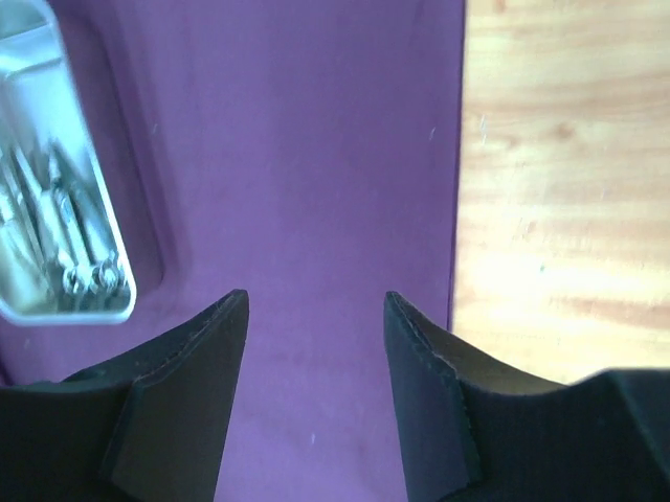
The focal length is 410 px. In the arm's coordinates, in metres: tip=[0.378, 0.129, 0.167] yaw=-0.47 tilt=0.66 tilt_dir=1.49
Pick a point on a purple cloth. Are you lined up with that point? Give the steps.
Purple cloth: pixel (294, 124)
Spot straight below the gripper: (380, 223)
Gap right in the image ≈ -0.063 m
Gap up in the image ≈ 0.067 m
Image right, in the arm's axes = (cos(yaw), sin(yaw)) = (cos(-0.47), sin(-0.47)) = (0.892, -0.453)
Image up, in the arm's axes = (-sin(yaw), cos(yaw)) = (0.453, 0.892)
Move = gap right × image right + gap up × image up = -0.063 × (0.892, -0.453) + 0.067 × (0.453, 0.892) = (-0.026, 0.088) m
New position = tip + move = (0.378, 0.129) + (-0.026, 0.088) = (0.352, 0.217) m
Length of the move = √((-0.026)² + 0.088²) = 0.092 m
Lined up (within 0.02 m)? 0.092 ≥ 0.02, so no
